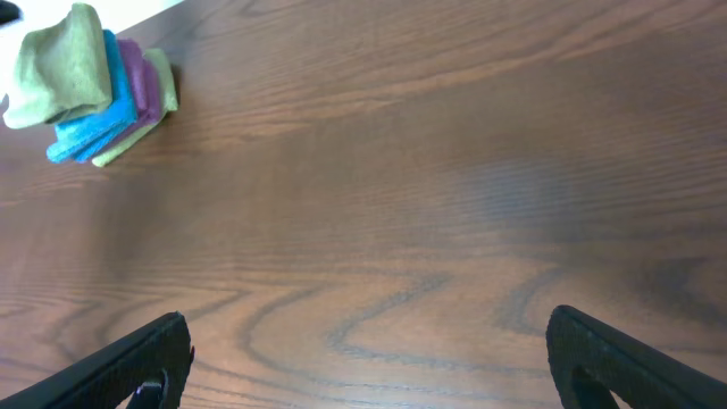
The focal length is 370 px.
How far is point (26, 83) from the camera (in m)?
0.443
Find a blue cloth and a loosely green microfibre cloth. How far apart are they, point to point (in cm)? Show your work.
Blue cloth: pixel (84, 134), depth ≈ 48.3 cm
Loosely green microfibre cloth: pixel (59, 86), depth ≈ 44.9 cm
Difference in the image plane ≈ 5.3 cm
Depth difference = 48.3 − 44.9 = 3.4 cm
Straight-line distance = √(difference in the image plane² + depth difference²) = √(5.3² + 3.4²) = 6.3 cm
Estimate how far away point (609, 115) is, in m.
0.280
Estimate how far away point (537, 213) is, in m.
0.275
